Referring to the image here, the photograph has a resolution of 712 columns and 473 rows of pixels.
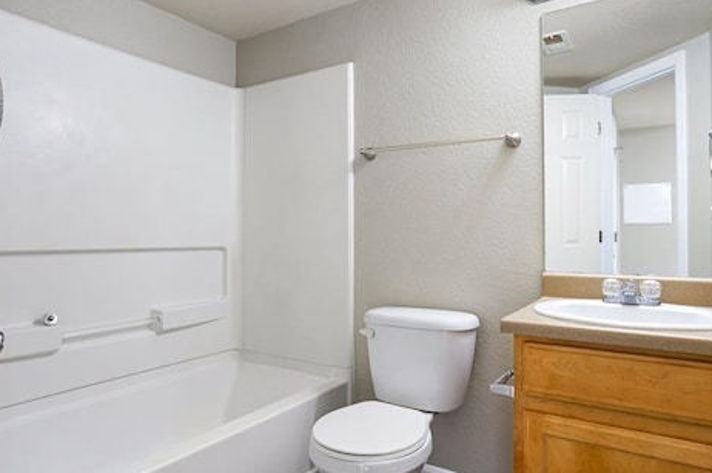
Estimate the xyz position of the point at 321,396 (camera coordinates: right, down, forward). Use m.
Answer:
(-0.16, 0.73, 2.21)

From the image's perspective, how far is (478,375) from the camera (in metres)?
2.14

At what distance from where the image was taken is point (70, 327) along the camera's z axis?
6.45 ft

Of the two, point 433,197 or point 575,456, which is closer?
point 575,456

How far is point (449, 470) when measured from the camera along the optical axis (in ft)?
7.28

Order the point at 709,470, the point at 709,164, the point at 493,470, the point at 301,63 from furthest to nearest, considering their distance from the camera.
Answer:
the point at 301,63 > the point at 493,470 > the point at 709,164 > the point at 709,470

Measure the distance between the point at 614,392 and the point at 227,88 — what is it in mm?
2330

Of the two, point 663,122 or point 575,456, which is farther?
point 663,122

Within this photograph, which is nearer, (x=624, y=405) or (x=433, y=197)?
(x=624, y=405)

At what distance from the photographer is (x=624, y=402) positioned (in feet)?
4.26

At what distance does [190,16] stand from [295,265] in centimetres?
143

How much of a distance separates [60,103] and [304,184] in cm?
117

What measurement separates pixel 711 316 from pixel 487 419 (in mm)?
943

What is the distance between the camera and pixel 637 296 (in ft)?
5.81

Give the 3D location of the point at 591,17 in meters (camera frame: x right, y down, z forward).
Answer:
(0.89, -0.84, 1.96)

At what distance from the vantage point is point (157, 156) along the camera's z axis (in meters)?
2.31

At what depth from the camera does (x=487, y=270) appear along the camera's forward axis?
2118mm

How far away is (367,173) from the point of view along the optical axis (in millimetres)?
2406

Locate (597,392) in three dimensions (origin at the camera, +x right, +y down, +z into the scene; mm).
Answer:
(625, 407, 1332)

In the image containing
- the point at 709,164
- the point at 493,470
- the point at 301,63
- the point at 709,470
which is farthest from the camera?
the point at 301,63

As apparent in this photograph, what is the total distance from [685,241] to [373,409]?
1.28 meters

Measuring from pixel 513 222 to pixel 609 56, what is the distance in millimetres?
715

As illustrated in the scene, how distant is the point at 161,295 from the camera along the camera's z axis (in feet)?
7.70
